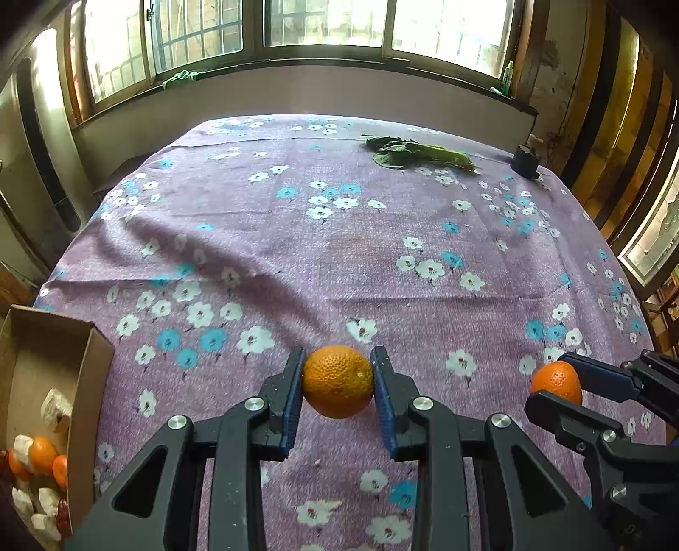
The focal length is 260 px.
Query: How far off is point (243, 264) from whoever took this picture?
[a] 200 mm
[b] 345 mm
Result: a
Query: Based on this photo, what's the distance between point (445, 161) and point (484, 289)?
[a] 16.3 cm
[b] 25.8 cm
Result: b
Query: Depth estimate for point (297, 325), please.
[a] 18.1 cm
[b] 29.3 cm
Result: a
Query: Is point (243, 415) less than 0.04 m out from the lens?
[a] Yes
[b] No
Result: b
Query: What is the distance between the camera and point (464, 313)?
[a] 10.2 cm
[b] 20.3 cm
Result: b
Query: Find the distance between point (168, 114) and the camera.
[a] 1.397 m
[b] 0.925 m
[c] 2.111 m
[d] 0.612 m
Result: b
